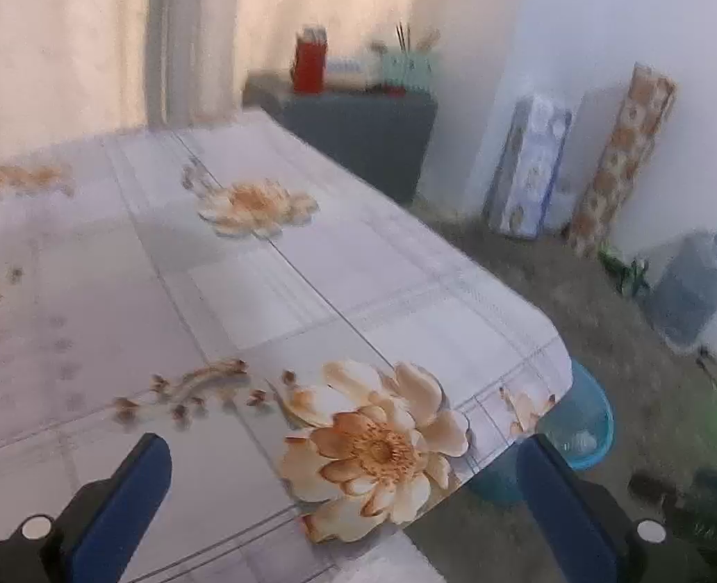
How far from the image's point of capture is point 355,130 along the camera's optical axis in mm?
1089

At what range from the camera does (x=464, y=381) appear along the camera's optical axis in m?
0.245

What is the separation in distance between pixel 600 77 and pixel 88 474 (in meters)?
1.820

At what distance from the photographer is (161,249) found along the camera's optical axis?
0.290m

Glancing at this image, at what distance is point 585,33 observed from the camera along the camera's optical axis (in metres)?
1.162

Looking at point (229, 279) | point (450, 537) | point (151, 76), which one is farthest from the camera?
point (151, 76)

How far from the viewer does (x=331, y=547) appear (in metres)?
0.156

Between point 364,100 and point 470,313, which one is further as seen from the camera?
point 364,100

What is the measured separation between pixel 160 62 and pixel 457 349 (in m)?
0.996

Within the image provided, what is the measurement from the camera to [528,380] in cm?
26.4

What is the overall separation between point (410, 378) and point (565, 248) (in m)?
1.489

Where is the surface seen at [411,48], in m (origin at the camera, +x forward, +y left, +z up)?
(1.109, -0.163, 0.721)

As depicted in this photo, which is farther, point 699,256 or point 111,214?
point 699,256

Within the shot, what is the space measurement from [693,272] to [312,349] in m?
1.407

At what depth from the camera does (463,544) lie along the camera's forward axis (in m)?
0.598

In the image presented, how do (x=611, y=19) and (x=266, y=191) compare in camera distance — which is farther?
(x=611, y=19)

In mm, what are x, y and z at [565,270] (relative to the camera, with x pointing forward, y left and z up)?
(1368, -726, 82)

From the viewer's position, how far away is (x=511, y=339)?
0.286m

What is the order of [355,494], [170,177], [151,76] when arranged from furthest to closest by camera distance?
[151,76] → [170,177] → [355,494]

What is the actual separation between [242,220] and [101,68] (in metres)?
0.819

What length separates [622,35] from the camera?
1.159 meters

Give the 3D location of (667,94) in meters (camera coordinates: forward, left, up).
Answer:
(1.047, -1.048, 0.688)

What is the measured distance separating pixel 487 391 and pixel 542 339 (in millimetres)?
85
